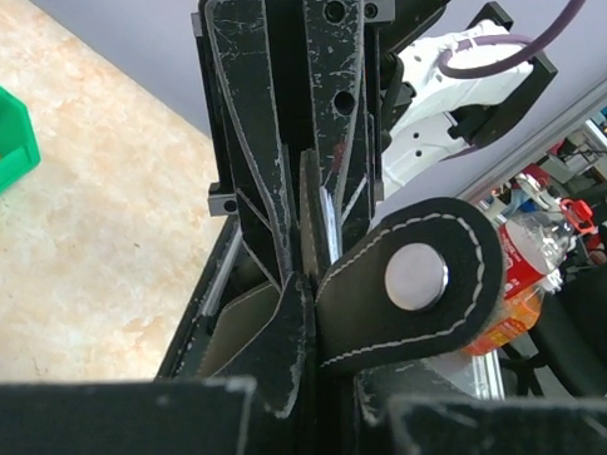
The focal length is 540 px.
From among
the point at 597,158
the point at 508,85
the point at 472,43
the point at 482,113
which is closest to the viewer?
the point at 472,43

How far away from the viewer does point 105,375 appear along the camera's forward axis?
1.726 feet

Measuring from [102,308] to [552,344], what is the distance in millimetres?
2253

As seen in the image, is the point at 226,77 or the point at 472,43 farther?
the point at 472,43

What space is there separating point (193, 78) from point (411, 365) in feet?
2.867

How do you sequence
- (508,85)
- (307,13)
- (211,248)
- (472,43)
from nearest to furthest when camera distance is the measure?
(307,13) < (472,43) < (508,85) < (211,248)

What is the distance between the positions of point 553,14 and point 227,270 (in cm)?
58.4

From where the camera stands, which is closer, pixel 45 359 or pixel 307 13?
pixel 307 13

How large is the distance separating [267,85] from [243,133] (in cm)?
2.0

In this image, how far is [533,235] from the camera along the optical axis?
2.745 feet

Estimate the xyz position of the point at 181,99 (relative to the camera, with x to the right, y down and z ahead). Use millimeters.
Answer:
(-199, -210, 893)

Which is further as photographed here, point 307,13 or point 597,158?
point 597,158

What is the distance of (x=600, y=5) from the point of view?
0.733 meters

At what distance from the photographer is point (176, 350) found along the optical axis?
1.957 ft

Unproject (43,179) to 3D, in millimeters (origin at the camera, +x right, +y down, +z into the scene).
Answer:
(-288, -53, 614)

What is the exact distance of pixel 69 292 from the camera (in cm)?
55.4

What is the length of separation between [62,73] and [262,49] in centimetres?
64.1

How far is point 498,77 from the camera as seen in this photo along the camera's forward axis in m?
0.457

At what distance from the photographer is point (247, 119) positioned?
0.636 ft

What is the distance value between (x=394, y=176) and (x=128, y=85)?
0.459 m

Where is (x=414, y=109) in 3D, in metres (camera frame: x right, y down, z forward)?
(0.083, -0.087, 0.396)

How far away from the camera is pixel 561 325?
254.7 centimetres

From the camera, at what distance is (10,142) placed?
0.569 meters
